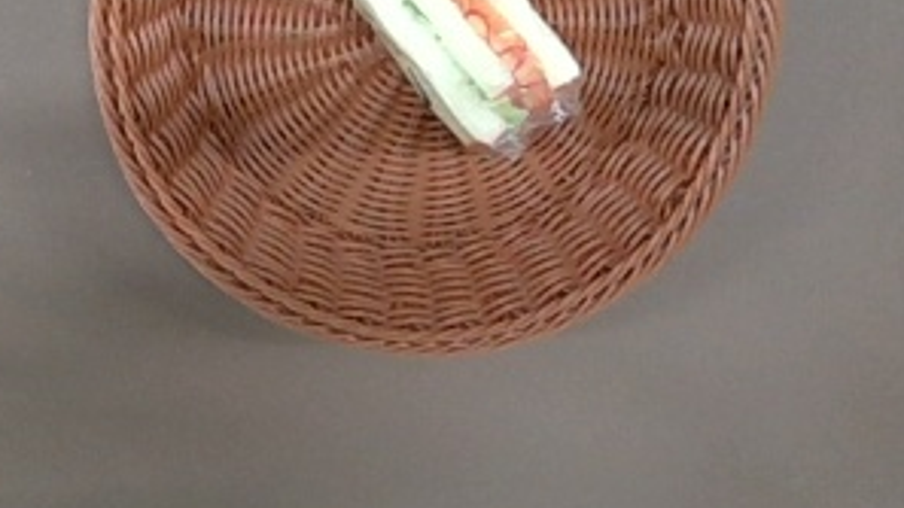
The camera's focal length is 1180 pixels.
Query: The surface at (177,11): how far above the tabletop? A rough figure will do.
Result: 2 cm
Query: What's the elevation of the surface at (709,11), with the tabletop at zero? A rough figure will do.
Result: 4 cm
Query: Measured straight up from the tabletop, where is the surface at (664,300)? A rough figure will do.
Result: 0 cm
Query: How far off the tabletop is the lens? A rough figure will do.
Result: 56 cm
